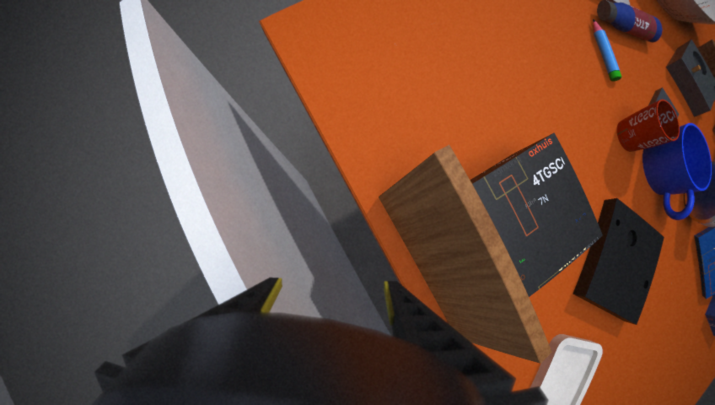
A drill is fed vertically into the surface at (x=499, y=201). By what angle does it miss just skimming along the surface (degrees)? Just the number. 90
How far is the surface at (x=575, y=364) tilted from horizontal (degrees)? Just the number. 0
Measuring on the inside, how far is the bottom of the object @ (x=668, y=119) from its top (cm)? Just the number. 7
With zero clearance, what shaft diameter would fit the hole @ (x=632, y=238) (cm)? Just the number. 2
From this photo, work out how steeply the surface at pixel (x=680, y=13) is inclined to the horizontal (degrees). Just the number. 57
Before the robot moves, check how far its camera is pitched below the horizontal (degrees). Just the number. 85
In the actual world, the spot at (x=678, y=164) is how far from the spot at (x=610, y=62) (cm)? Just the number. 15
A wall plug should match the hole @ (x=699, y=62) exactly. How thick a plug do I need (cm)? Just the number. 4
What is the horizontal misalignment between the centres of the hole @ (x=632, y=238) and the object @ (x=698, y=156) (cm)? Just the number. 13
